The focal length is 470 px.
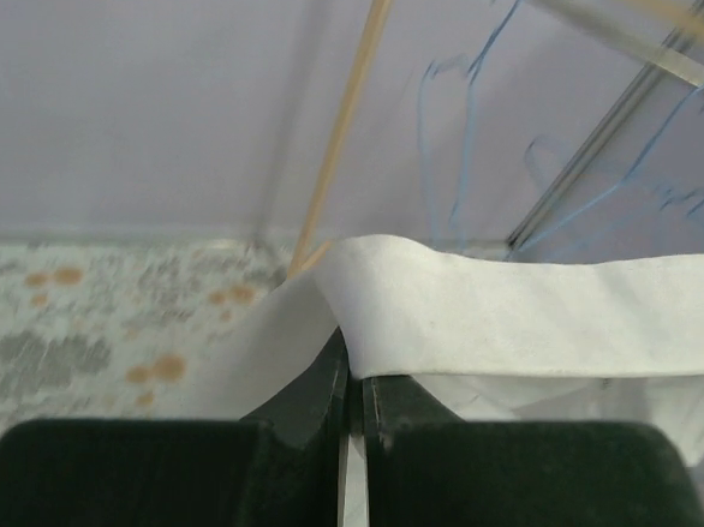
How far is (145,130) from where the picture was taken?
670 millimetres

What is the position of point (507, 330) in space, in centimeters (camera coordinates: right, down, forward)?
(4.0, 1.7, 11.9)

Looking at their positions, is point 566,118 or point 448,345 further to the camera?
point 566,118

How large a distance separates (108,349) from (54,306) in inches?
4.21

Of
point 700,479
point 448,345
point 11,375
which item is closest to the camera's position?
point 448,345

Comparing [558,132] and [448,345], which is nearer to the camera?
[448,345]

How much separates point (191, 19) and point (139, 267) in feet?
1.267

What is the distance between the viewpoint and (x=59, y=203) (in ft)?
2.397

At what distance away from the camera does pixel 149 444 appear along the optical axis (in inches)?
1.31

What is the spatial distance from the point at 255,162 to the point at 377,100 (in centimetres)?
21.8

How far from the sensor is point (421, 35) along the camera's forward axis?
25.92 inches

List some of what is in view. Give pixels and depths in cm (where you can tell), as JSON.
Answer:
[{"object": "hangers", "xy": [470, 115]}, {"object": "fabric", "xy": [520, 312], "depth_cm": 12.4}]

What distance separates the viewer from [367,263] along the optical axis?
124 mm

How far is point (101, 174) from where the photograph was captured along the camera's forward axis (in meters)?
0.709

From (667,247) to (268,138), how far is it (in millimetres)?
705

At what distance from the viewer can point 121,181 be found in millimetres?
727

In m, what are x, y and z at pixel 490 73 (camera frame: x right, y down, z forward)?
(0.220, -0.301, 0.739)

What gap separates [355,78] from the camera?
52.3 centimetres
